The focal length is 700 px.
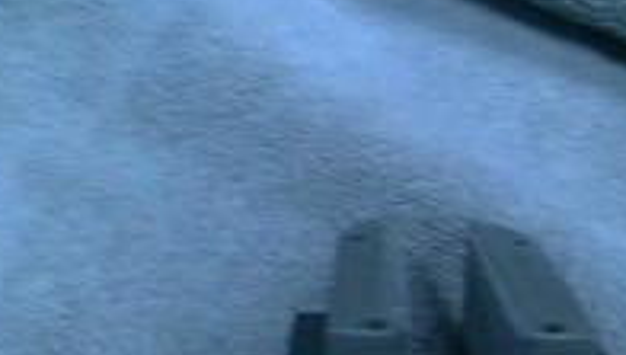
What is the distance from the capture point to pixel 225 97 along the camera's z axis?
11.8 cm

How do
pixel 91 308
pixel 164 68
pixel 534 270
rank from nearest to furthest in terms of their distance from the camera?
1. pixel 534 270
2. pixel 91 308
3. pixel 164 68

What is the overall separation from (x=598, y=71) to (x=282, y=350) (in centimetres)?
7.7

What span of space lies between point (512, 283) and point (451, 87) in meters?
0.05

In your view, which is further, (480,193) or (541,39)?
(541,39)

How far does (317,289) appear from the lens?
10.2 cm

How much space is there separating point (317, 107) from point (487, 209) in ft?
0.10

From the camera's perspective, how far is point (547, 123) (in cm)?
11.8

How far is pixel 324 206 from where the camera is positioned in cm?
10.8

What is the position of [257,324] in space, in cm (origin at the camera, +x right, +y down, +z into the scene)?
(-0.8, 2.2, 10.1)

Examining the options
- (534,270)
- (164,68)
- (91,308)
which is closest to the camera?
(534,270)

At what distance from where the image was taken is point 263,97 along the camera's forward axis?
0.12 m

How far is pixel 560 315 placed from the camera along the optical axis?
72mm

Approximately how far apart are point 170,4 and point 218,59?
0.052 feet

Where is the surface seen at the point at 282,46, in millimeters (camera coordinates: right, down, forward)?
(-5, -22, 125)

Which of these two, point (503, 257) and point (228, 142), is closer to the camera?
point (503, 257)

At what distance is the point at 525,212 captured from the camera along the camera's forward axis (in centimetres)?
10.6

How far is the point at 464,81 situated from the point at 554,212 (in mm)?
30

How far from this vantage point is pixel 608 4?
125mm

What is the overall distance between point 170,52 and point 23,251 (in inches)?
1.63

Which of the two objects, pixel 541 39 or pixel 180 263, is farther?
pixel 541 39

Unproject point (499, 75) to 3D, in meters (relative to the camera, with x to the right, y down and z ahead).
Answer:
(0.034, -0.018, 0.125)

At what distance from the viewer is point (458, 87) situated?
12.2cm
